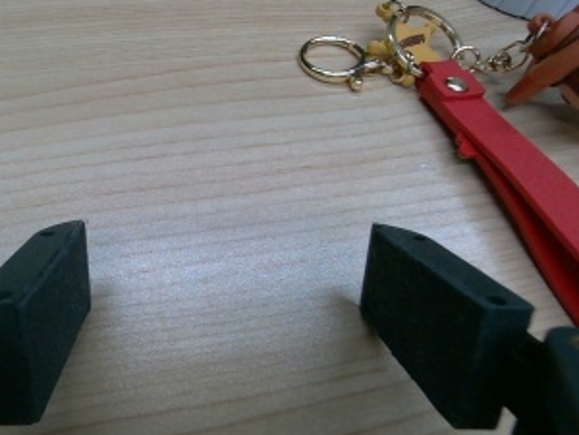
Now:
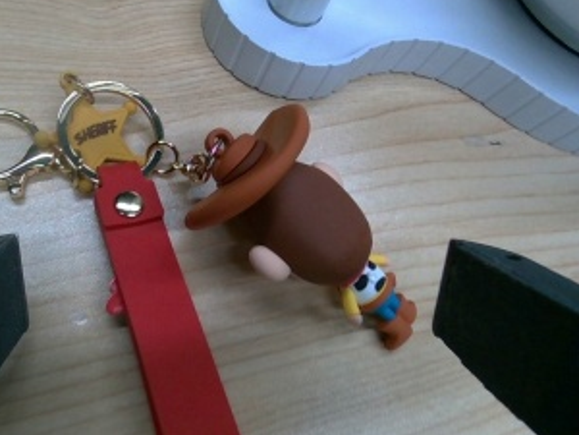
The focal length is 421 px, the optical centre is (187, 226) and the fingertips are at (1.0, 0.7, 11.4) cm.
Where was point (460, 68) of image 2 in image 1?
out of view
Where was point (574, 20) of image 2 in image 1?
out of view
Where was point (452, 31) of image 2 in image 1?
out of view
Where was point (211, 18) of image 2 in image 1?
out of view
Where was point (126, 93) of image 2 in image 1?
[429, 14]
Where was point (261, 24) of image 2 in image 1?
out of view
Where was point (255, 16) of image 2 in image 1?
out of view
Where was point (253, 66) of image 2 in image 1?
out of view
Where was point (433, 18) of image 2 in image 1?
out of view
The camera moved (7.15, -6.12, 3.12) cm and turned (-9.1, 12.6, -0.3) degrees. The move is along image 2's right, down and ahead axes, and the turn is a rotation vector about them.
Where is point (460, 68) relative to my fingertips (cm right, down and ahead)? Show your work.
Same point in image 1: out of view, so can't triangulate
Estimated depth ≈ 15.5 cm
Right of the camera ≈ 10.2 cm
Down from the camera ≈ -5.9 cm
From the fingertips = (right, down, depth) - fingertips = (10.2, -5.9, 15.5) - (1.0, 0.7, 11.4) = (9.2, -6.6, 4.1) cm
Would closing now pinch that exact spot? no
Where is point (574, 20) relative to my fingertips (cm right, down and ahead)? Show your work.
Same point in image 1: out of view, so can't triangulate
Estimated depth ≈ 14.7 cm
Right of the camera = (x - centre x) * depth / focal length = (574 - 187) * 14.7 / 421 = 13.5 cm
Down from the camera = (y - centre y) * depth / focal length = (20 - 226) * 14.7 / 421 = -7.2 cm
From the fingertips = (right, down, depth) - fingertips = (13.5, -7.2, 14.7) - (1.0, 0.7, 11.4) = (12.5, -7.9, 3.3) cm
Would closing now pinch that exact spot? no
